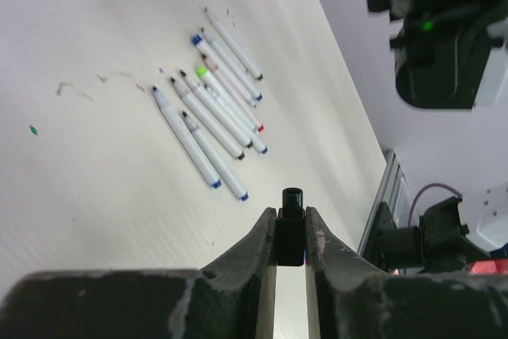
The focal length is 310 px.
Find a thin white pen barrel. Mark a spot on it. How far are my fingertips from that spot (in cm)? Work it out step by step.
Where the fingertips would meet: at (291, 212), depth ~ 14.9 cm
Thin white pen barrel: at (230, 179), depth ~ 25.8 cm
Forward = object depth - fingertip depth = 25.8 - 14.9 = 10.9 cm
Right of the fingertips ~ -5.2 cm
Down from the fingertips ~ -1.4 cm
Distance = sqrt(forward**2 + right**2 + down**2) = sqrt(10.9**2 + (-5.2)**2 + (-1.4)**2) = 12.2 cm
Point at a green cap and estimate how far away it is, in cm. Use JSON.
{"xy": [202, 70], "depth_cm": 26.3}
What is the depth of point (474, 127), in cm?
64.4
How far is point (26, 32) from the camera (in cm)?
16.6
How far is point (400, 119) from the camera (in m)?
0.692
